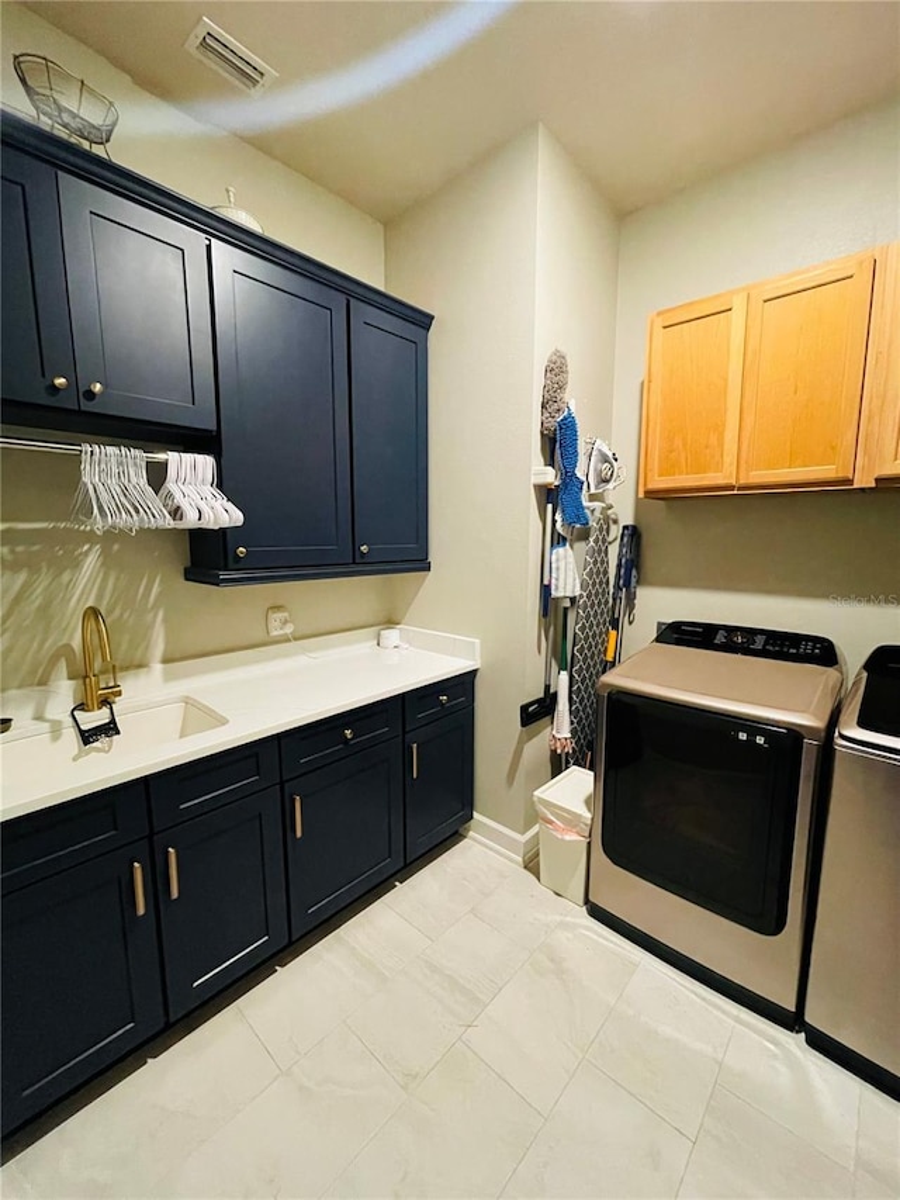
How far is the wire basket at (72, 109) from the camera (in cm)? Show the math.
Edge pixels: (12, 63), (116, 129)
Actual size ≈ 33.8 cm
Size in the image = √((116 − 12)² + (129 − 63)²) = 123 px
Focal length ≈ 490 px
Distance from the camera = focal length × actual size ÷ size in the image = 490 × 33.8 ÷ 123 = 134.7 cm
